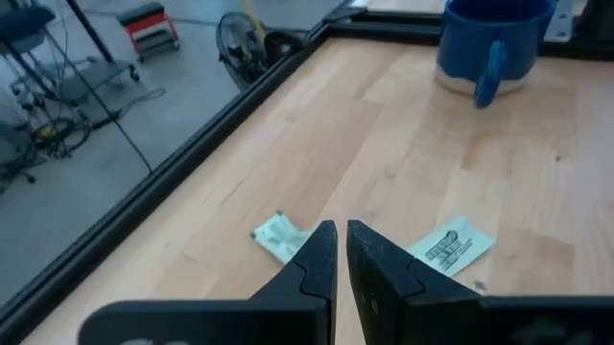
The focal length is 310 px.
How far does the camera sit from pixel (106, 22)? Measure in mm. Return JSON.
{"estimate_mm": 3447}
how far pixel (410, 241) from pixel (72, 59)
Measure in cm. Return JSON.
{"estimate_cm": 344.8}
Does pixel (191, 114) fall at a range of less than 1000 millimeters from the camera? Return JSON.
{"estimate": false}
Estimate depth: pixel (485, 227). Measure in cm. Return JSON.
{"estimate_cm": 24.8}
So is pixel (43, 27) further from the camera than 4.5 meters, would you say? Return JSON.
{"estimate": false}
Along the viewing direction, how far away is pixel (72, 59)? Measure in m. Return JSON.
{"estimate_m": 2.706}
